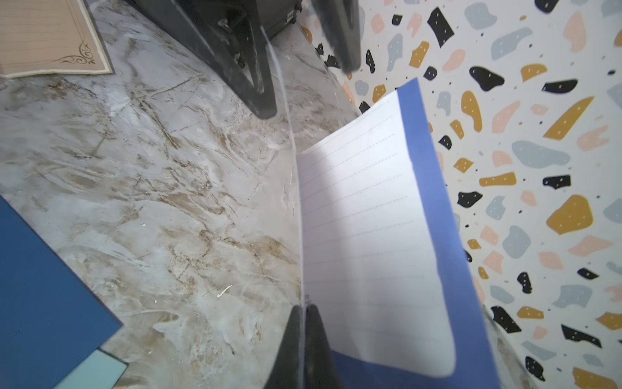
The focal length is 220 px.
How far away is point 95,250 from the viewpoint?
21.3cm

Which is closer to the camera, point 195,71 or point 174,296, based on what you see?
point 174,296

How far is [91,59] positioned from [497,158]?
24.10 inches

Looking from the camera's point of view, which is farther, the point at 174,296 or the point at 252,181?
the point at 252,181

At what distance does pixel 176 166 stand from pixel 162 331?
0.565ft

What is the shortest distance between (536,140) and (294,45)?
0.476 meters

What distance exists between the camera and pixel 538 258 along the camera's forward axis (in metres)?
0.372

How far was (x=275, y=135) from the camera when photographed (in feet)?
1.211

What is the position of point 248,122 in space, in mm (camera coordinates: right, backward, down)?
(-94, -354, -107)

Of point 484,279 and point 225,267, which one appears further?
point 484,279

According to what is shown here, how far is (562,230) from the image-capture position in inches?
13.36

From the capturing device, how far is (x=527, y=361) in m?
0.438

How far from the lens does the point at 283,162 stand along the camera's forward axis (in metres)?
0.355

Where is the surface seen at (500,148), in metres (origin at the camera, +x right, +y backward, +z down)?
(0.322, -0.360, -0.069)

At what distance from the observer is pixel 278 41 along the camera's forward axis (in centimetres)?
47.6

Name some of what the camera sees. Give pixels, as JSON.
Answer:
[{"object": "paper", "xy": [363, 235]}]

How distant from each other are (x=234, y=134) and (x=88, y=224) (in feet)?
0.638

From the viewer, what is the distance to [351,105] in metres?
0.511
